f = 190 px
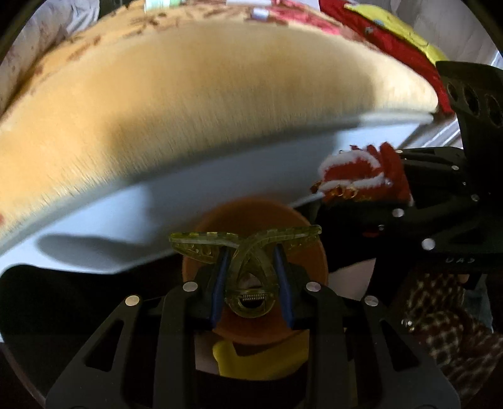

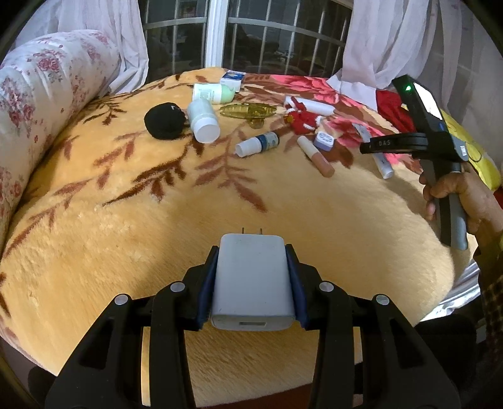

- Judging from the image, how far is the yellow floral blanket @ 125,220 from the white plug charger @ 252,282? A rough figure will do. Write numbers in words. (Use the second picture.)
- thirteen centimetres
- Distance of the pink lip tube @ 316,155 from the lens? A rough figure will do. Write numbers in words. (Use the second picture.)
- twenty-six centimetres
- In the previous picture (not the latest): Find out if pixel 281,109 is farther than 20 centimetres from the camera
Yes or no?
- no
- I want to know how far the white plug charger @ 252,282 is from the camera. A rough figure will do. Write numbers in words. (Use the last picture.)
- nine centimetres
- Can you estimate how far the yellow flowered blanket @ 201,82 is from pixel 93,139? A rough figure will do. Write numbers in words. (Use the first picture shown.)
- seven centimetres
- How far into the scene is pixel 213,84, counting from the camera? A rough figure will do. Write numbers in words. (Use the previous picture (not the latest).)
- ten centimetres
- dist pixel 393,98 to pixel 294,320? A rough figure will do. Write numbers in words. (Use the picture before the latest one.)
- twenty-six centimetres
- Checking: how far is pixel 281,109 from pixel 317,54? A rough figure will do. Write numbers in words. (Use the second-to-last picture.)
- seven centimetres
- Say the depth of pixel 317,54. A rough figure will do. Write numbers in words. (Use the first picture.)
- twelve centimetres
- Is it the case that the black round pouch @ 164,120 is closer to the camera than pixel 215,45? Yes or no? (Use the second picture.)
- yes
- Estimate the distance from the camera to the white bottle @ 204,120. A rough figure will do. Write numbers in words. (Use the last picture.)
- twenty-four centimetres
